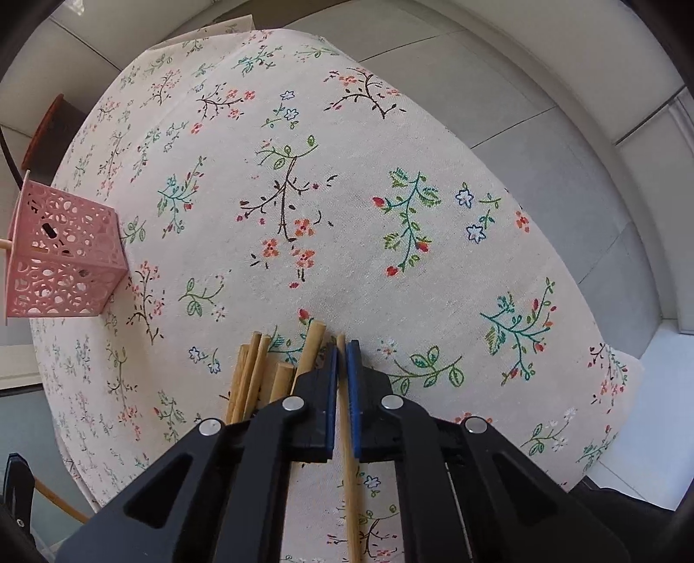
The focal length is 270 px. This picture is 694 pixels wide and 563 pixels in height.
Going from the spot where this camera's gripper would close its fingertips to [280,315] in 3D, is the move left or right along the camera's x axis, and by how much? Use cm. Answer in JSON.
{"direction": "left", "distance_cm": 3.2}

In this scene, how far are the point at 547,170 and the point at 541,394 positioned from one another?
1.461 feet

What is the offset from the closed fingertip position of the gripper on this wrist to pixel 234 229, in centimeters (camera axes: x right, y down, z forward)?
(-6.1, -6.8, 0.8)

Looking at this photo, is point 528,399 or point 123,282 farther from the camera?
point 123,282

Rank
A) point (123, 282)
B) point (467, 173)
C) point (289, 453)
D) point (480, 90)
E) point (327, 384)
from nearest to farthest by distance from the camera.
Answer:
point (289, 453), point (327, 384), point (467, 173), point (123, 282), point (480, 90)

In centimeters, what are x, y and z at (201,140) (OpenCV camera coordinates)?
(-9.8, -10.2, 14.7)

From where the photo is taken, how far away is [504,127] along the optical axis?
1.180 ft

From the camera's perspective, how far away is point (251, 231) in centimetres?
13.6

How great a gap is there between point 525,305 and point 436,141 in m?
0.10

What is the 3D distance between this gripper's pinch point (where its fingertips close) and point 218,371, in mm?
73

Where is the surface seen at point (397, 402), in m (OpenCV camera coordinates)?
(0.018, 0.037, 0.079)

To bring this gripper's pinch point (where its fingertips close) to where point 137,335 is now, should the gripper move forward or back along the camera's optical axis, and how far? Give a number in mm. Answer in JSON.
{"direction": "forward", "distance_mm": 20}

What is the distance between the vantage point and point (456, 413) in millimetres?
115

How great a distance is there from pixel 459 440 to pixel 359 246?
3.68 inches

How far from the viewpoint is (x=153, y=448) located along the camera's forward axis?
145mm

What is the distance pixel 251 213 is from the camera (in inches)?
5.37

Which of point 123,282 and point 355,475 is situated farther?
point 123,282

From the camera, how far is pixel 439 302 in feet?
0.39

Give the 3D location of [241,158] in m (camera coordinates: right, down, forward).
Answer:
(-0.060, -0.077, 0.140)

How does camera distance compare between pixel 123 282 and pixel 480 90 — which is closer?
pixel 123 282

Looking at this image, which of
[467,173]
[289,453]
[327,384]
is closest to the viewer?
[289,453]

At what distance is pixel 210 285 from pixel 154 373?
8.3 cm

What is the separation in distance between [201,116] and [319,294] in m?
0.16

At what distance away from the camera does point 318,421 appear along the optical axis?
0.242ft

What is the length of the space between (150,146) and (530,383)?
0.32 m

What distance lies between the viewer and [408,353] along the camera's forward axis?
12.0cm

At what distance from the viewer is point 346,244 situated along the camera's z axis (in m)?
0.13
